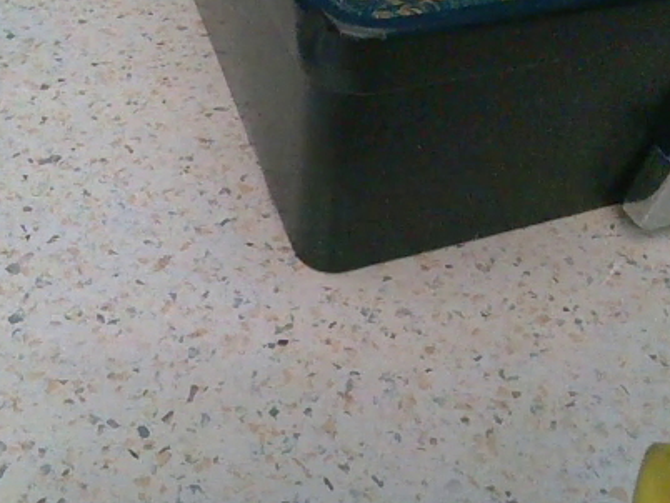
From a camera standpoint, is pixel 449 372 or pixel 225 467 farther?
pixel 449 372

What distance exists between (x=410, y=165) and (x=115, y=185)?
10.1cm

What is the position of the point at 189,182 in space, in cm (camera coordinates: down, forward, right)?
(-2.3, 21.2, -4.8)

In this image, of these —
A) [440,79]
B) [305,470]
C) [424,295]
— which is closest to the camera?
[440,79]

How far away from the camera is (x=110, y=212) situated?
0.662 feet

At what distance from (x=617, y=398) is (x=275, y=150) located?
0.116m

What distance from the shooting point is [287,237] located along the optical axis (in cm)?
20.2

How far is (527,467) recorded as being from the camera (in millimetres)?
166

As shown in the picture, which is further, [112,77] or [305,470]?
[112,77]

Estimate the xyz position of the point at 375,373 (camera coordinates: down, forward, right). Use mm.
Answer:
(33, 178, 11)

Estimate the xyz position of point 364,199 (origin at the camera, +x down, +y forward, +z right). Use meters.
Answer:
(-0.014, 0.169, 0.007)

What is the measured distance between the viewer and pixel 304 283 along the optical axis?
0.193 meters

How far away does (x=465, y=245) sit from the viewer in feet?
0.679

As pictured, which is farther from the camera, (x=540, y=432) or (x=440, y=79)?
(x=540, y=432)

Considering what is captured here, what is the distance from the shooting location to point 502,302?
19.5 centimetres

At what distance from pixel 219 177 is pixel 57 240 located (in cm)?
5.5

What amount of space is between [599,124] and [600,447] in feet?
0.279

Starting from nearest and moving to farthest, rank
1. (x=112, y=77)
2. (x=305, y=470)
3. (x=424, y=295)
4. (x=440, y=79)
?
(x=440, y=79), (x=305, y=470), (x=424, y=295), (x=112, y=77)

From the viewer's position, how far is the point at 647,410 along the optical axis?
17.9 cm

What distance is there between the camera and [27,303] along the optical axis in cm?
18.0

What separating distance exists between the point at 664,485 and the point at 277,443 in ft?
0.313

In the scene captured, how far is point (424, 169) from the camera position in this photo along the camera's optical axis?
16.7cm

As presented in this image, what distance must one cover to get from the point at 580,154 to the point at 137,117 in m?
0.147
